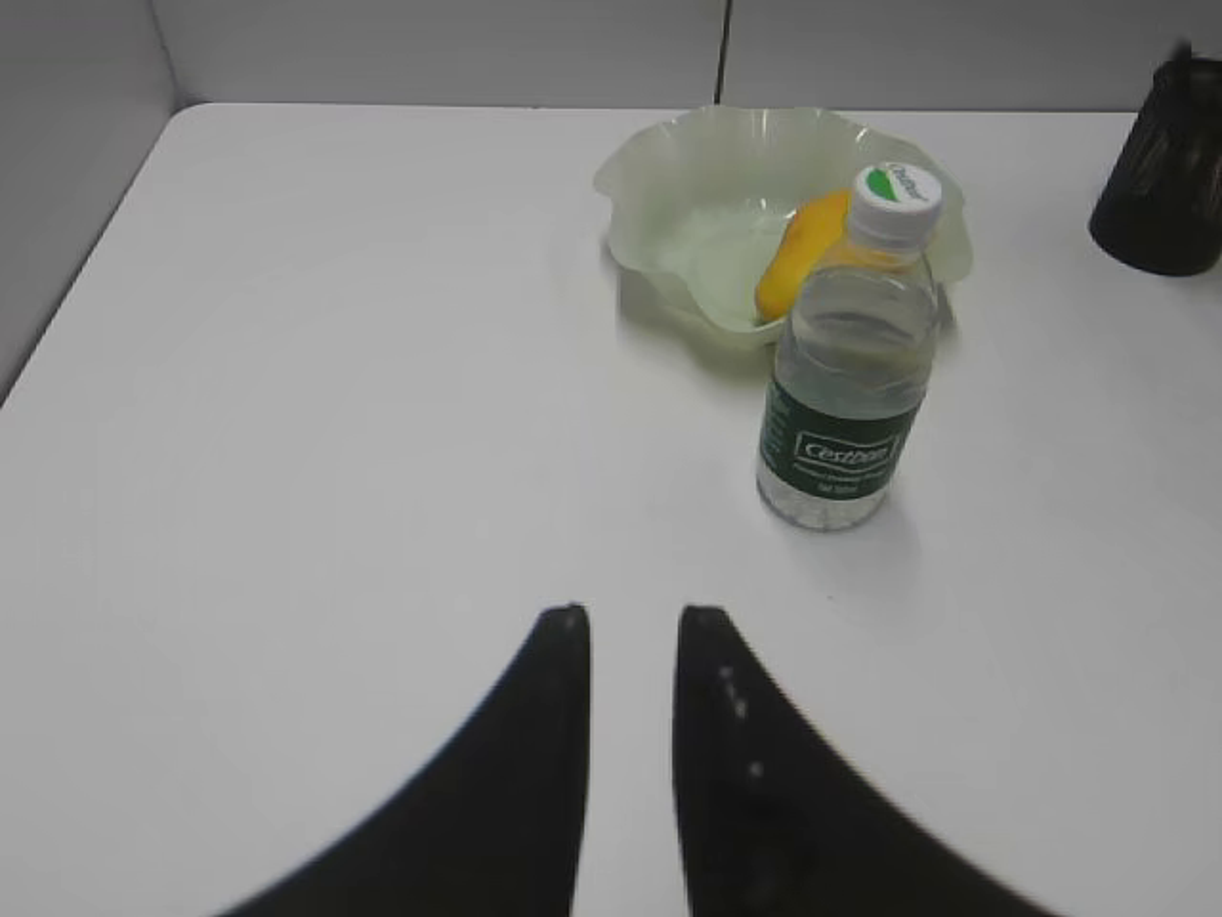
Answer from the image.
- Give me the width of the bottle at (860,339), please. Tell me briefly.
- Maybe 5.8 cm.
